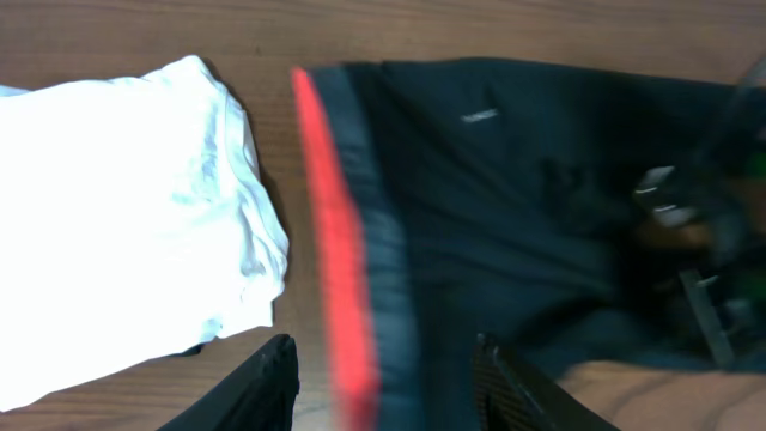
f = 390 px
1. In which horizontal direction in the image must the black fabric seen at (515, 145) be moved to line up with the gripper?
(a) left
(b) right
(a) left
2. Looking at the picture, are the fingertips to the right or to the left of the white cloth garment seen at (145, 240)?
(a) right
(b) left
(a) right
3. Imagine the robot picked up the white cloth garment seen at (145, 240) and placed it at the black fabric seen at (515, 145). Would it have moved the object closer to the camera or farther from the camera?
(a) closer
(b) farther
(b) farther
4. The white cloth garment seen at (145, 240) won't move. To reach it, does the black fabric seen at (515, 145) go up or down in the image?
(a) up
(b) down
(b) down
